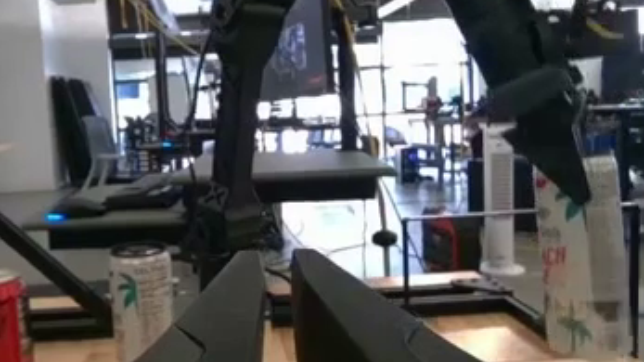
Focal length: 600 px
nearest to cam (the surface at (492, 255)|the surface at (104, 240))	surface at (104, 240)
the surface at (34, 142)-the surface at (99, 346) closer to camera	surface at (99, 346)
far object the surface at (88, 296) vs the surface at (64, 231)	surface at (64, 231)
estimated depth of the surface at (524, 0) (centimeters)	48.2
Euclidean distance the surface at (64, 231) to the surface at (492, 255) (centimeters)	374.5
